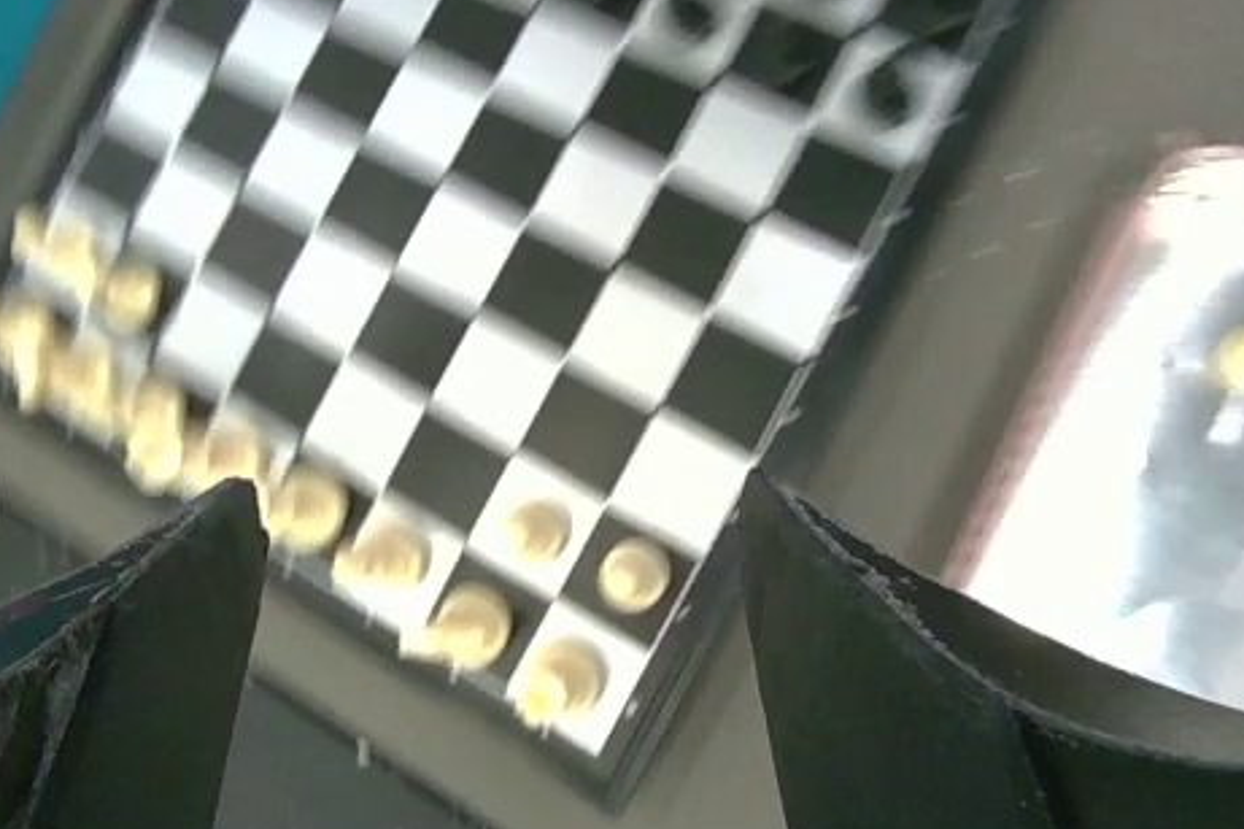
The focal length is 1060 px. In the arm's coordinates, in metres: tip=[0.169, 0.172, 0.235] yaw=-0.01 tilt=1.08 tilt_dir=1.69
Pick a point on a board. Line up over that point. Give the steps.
Board: pixel (538, 114)
Going straight down, the gripper lands at: (659, 533)
Gap right in the picture ≈ -0.038 m
Gap up in the picture ≈ 0.146 m
Picture right, in the arm's axes = (cos(yaw), sin(yaw)) = (cos(-0.01), sin(-0.01)) = (1.000, -0.010)
Picture up, in the arm's axes = (-sin(yaw), cos(yaw)) = (0.010, 1.000)
Move = gap right × picture right + gap up × picture up = -0.038 × (1.000, -0.010) + 0.146 × (0.010, 1.000) = (-0.037, 0.146) m
Target = tip + move = (0.169, 0.172) + (-0.037, 0.146) = (0.132, 0.318) m
Distance to move = √((-0.037)² + 0.146²) = 0.151 m
Already lined up (within 0.02 m)? 0.151 ≥ 0.02, so no
